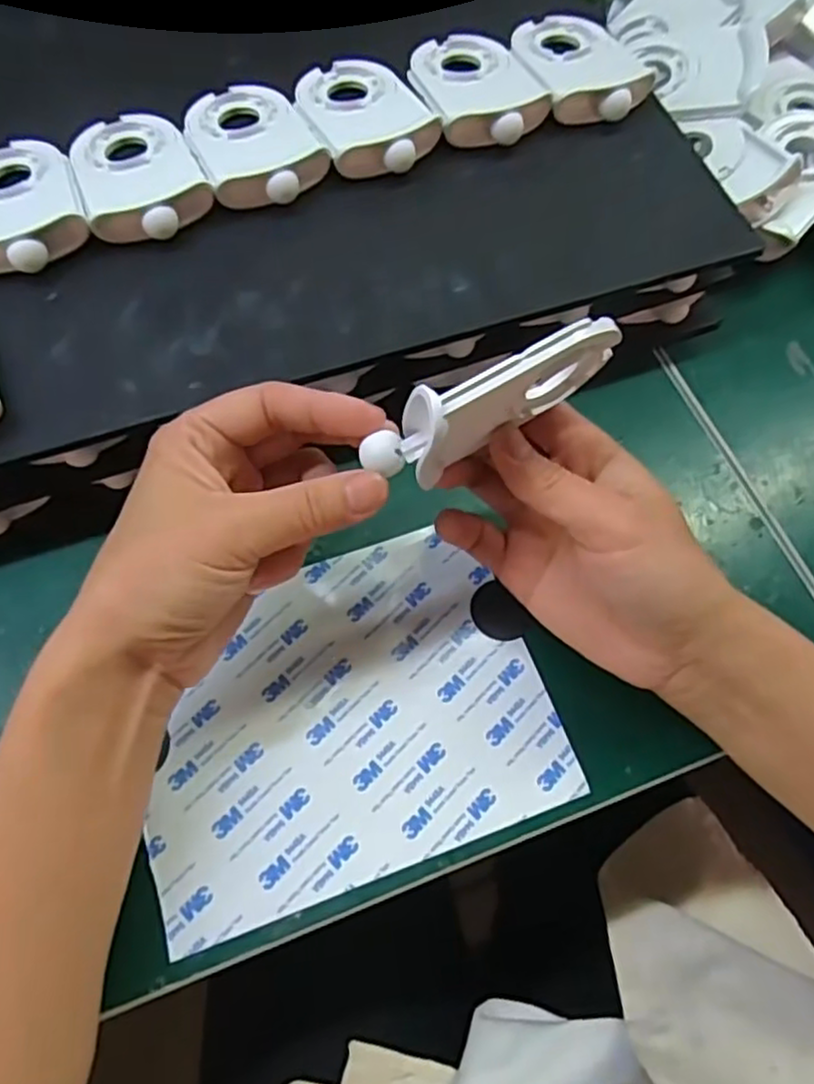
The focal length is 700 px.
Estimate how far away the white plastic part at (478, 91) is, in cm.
36.7
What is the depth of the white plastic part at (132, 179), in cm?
33.9
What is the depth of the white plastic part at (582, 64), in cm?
37.6
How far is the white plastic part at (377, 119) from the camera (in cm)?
35.5
